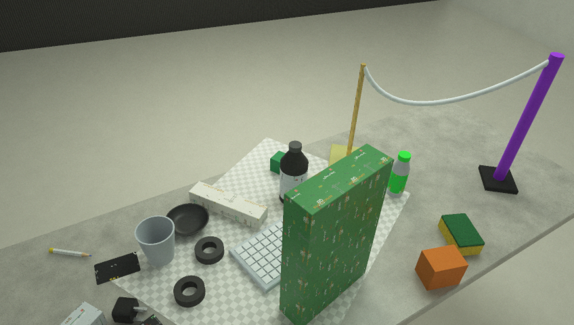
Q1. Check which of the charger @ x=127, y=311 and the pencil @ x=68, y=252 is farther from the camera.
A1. the pencil

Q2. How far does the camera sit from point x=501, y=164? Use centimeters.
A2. 106.5 cm

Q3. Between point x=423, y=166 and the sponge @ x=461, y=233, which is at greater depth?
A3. point x=423, y=166

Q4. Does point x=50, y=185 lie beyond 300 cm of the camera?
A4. no

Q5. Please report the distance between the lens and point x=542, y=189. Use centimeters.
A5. 109.2 cm

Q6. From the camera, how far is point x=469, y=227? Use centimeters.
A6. 92.8 cm

